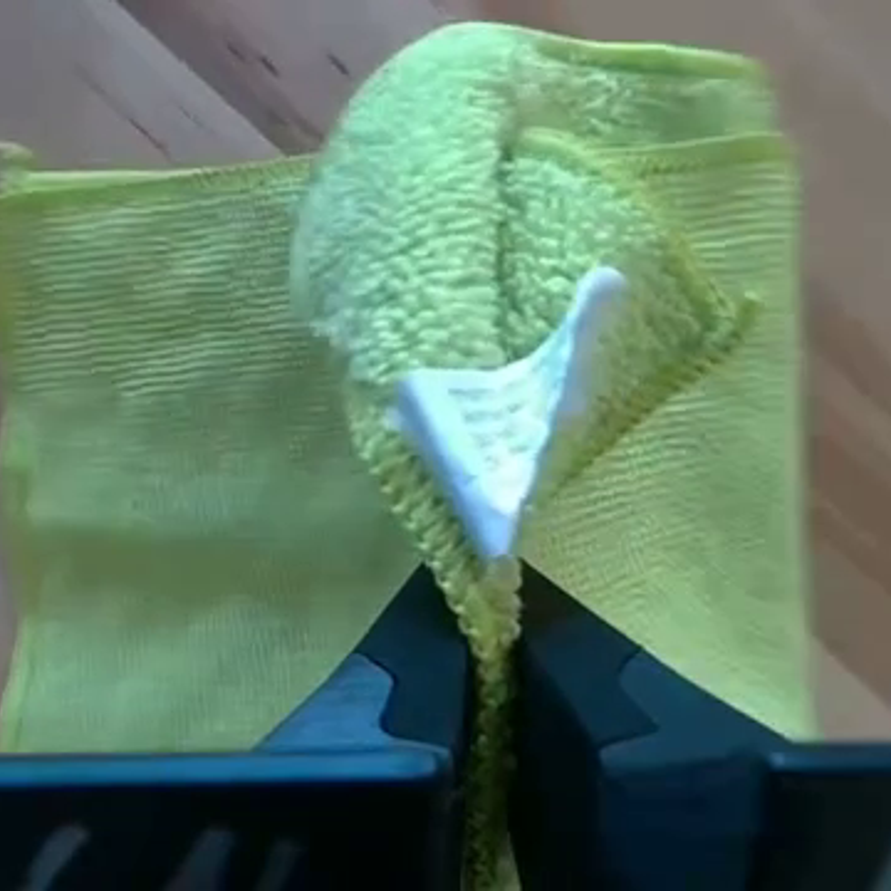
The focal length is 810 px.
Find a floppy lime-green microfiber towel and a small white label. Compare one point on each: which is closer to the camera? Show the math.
Floppy lime-green microfiber towel: at (221, 300), depth: about 18.0 cm
Small white label: at (483, 419), depth: about 9.0 cm
Compare the depths: 9.0 < 18.0
Closer: small white label
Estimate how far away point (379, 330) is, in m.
0.10
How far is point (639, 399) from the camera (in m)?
0.11
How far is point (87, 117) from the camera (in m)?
0.18
